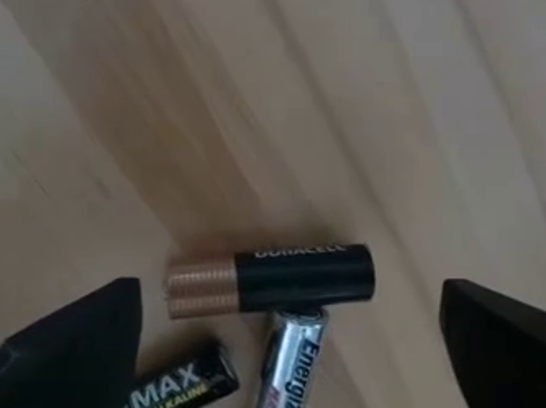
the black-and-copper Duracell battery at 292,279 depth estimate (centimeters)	12.3
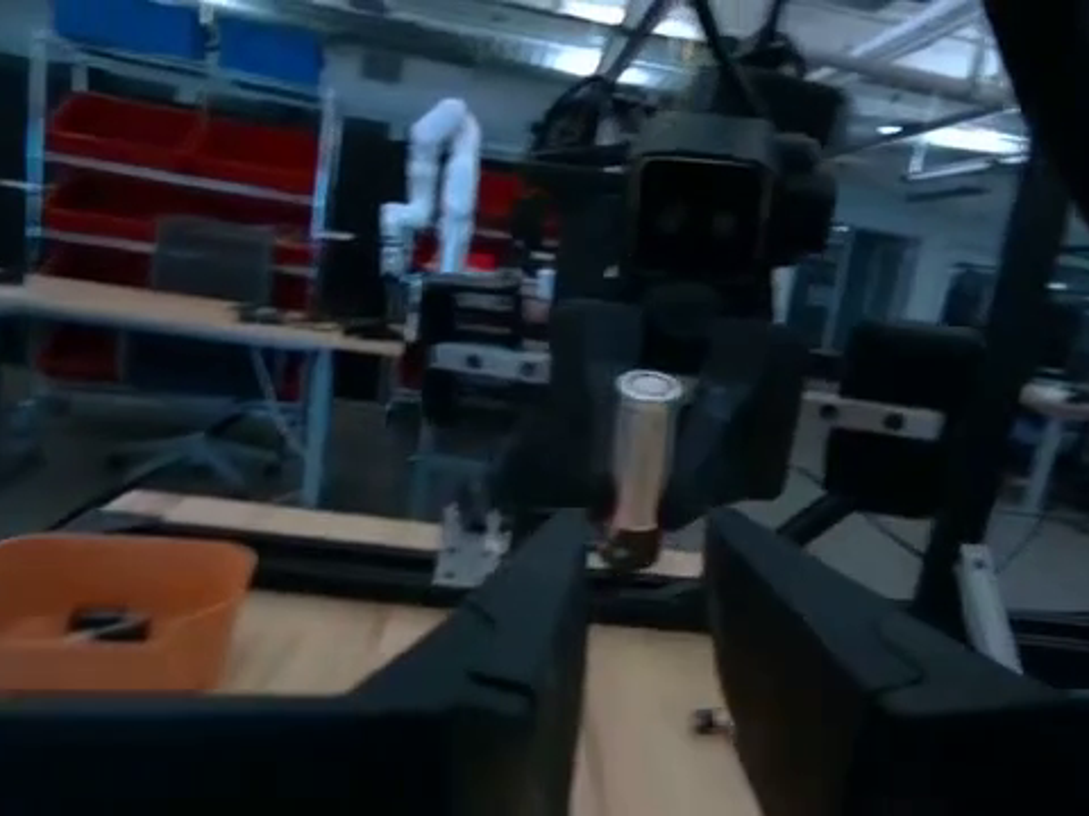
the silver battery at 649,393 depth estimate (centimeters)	16.2
